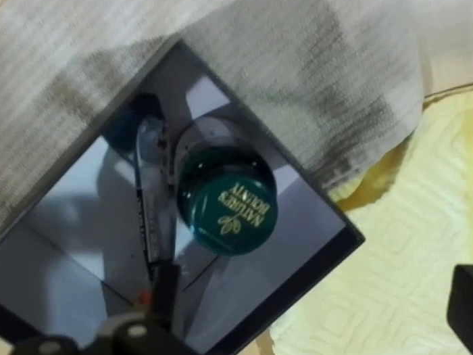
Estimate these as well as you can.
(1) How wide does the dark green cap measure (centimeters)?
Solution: approx. 4cm
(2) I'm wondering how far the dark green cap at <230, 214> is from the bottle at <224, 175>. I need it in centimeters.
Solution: approx. 2cm
